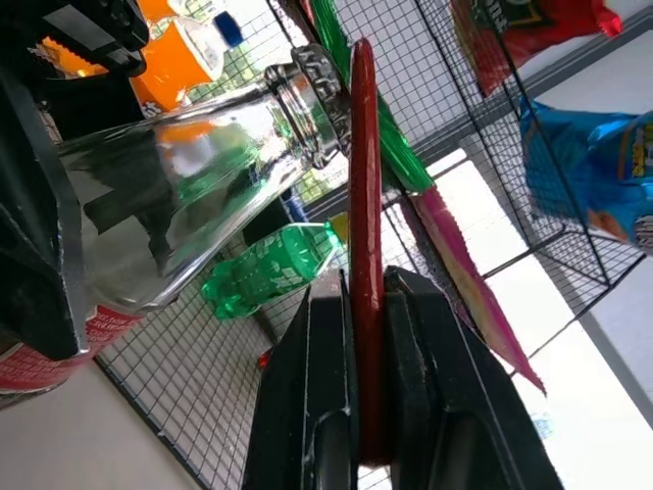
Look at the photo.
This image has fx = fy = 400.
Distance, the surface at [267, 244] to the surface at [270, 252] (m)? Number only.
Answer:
0.011
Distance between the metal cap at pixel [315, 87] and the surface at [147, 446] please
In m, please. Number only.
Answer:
0.211
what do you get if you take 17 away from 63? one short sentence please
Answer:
63 minus 17 is 46.
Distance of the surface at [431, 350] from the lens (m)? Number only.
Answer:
0.064
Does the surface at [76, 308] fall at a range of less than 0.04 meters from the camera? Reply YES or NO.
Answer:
NO
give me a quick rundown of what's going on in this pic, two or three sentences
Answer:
a black gripper is holding a long, thin stick-like item up close to the camera, with a clear glass bottle right beside it. behind them are black wire baskets with plastic bottles and shiny snack-style bags. the whole view is tilted, with pale surfaces around the edges.
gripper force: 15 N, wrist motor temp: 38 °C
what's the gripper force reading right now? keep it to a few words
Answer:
15 n
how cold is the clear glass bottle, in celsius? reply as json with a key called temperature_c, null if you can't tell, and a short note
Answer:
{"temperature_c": null, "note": "can't tell the temperature from a photo"}
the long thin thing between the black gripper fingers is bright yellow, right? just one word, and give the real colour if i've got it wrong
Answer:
red
